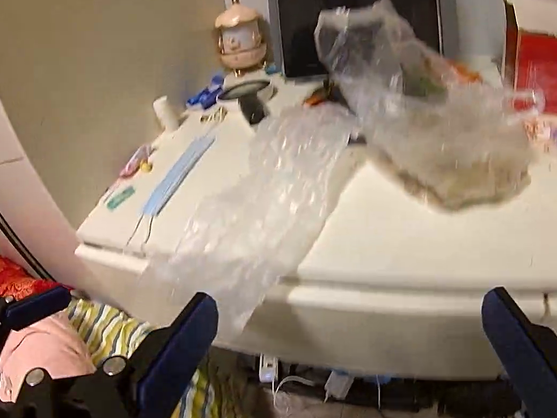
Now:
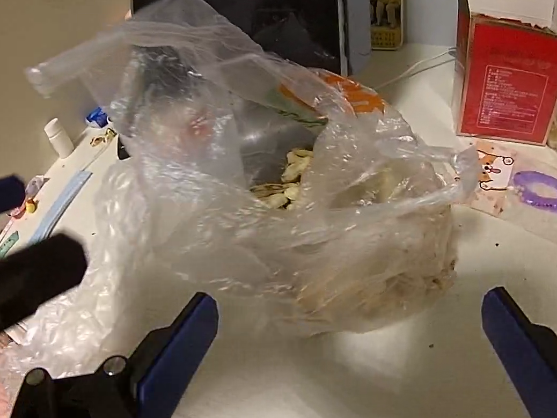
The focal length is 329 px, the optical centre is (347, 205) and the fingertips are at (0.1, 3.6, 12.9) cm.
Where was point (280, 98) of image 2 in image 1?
[422, 70]
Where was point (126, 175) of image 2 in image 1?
[290, 122]
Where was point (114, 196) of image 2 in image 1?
[279, 136]
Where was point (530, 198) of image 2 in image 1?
out of view
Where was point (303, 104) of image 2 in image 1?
[435, 75]
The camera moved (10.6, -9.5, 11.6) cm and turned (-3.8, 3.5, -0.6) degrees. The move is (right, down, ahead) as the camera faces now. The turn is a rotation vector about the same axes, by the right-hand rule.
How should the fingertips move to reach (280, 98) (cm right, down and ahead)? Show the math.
In image 1: (422, 70)
Lens distortion: too large to triangulate
Estimated depth ≈ 20.2 cm
Right of the camera ≈ -4.4 cm
Down from the camera ≈ -6.9 cm
From the fingertips = (right, down, depth) − fingertips = (-4.4, -6.9, 20.2) − (0.1, 3.6, 12.9) = (-4.5, -10.5, 7.3) cm
Would the fingertips close on that exact spot? no
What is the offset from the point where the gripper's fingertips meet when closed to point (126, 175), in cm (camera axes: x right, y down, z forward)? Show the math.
In image 1: (290, 122)
Lens distortion: too large to triangulate
Estimated depth ≈ 24.1 cm
Right of the camera ≈ -19.4 cm
Down from the camera ≈ -2.6 cm
From the fingertips = (right, down, depth) − fingertips = (-19.4, -2.6, 24.1) − (0.1, 3.6, 12.9) = (-19.5, -6.2, 11.2) cm
Would the fingertips close on that exact spot? no
